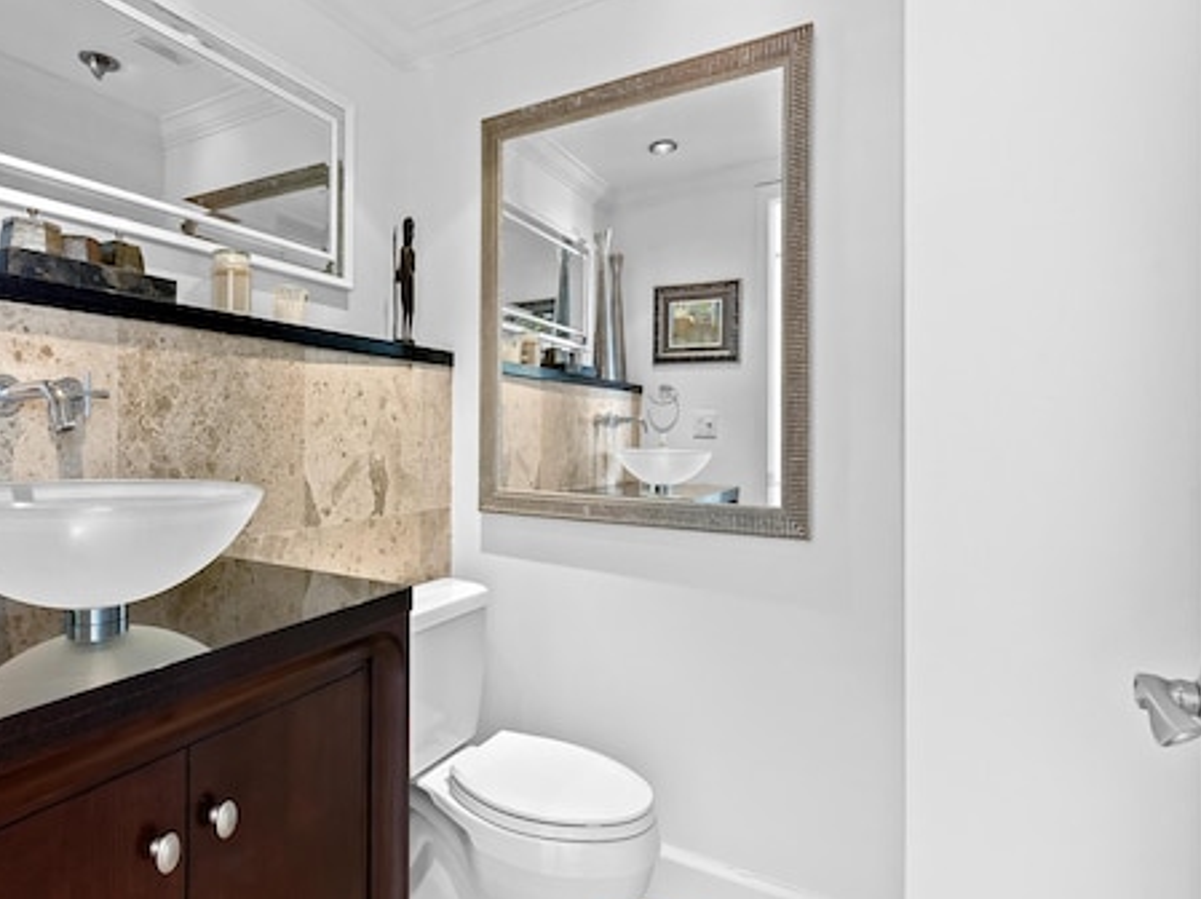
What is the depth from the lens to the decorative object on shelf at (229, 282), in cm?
153.1
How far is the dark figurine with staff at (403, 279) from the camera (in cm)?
202.5
